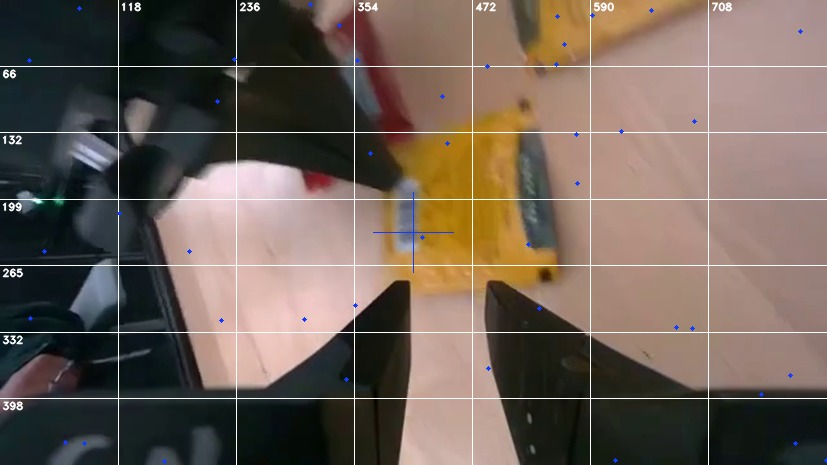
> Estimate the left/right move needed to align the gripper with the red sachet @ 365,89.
Left by 3.1 centimetres.
